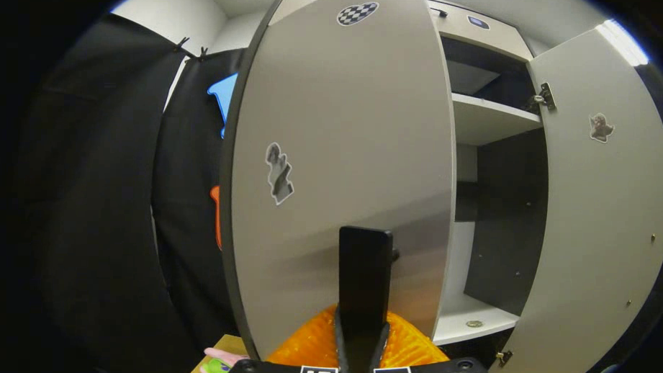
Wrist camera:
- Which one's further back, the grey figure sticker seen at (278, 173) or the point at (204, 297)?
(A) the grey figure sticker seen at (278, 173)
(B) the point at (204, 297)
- (B)
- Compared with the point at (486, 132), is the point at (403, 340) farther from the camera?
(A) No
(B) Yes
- (A)
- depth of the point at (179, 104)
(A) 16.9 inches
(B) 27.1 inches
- (B)
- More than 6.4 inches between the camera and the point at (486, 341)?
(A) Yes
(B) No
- (A)
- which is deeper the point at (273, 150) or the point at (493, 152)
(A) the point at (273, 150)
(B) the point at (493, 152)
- (B)
